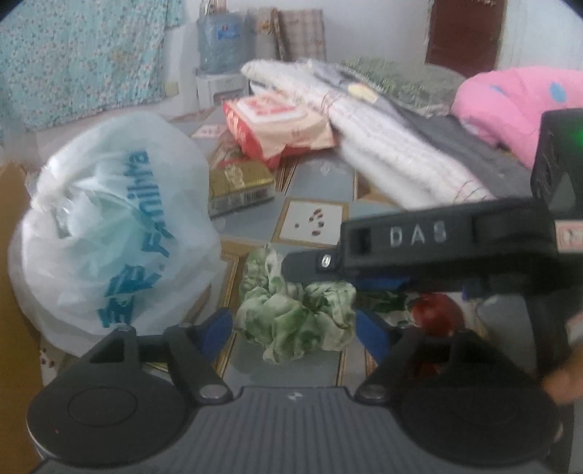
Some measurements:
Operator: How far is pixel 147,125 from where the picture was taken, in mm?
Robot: 198
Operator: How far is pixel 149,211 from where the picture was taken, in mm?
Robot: 154
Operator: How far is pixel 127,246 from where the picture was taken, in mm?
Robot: 141
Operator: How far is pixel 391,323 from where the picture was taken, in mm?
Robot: 189
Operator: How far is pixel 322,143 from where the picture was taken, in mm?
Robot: 333
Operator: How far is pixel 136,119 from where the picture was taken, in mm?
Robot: 198
